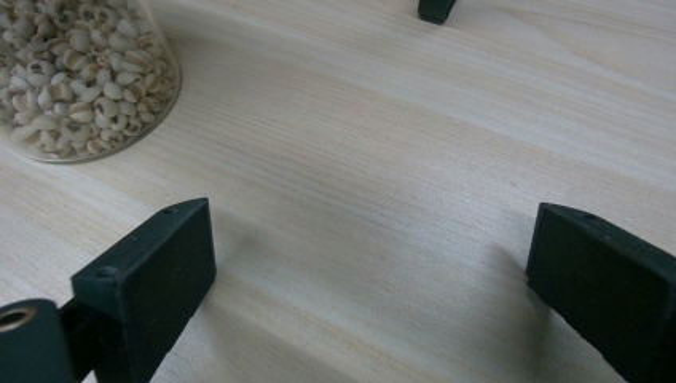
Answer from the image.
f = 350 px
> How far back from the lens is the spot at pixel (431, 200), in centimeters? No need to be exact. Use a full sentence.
The picture puts the spot at pixel (431, 200) at a depth of 11cm.
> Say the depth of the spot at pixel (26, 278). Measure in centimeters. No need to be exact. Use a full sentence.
Along the camera's viewing axis, the spot at pixel (26, 278) is 10cm out.
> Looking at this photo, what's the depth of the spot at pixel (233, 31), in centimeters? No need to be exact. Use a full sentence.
The range from the camera to the spot at pixel (233, 31) is 15cm.
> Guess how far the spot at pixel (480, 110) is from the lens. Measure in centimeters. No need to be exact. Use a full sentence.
The camera sees the spot at pixel (480, 110) at a depth of 13cm.
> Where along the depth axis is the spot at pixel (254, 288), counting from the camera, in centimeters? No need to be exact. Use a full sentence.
The depth of the spot at pixel (254, 288) is 10cm.
